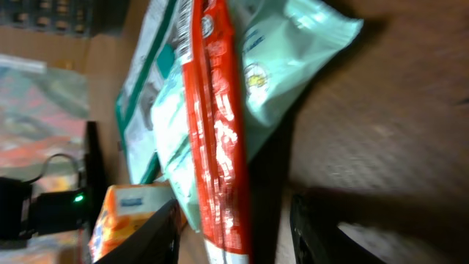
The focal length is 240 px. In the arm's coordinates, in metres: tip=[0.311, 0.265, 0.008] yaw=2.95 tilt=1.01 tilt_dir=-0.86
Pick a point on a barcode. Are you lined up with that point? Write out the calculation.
Barcode: pixel (185, 23)
Spot straight below the gripper: (243, 216)
Offset right in the picture ≈ -0.012 m
Offset up in the picture ≈ 0.082 m
Picture right, in the arm's axes = (cos(yaw), sin(yaw)) = (cos(2.95), sin(2.95)) = (-0.982, 0.190)
Picture up, in the arm's axes = (-sin(yaw), cos(yaw)) = (-0.190, -0.982)
Move = offset right · picture right + offset up · picture up = -0.012 · (-0.982, 0.190) + 0.082 · (-0.190, -0.982) = (-0.004, -0.083) m
New position = tip + move = (0.311, 0.265) + (-0.004, -0.083) = (0.307, 0.182) m
Distance to move = √((-0.004)² + (-0.083)²) = 0.083 m
Lined up (within 0.02 m)? 0.083 ≥ 0.02, so no
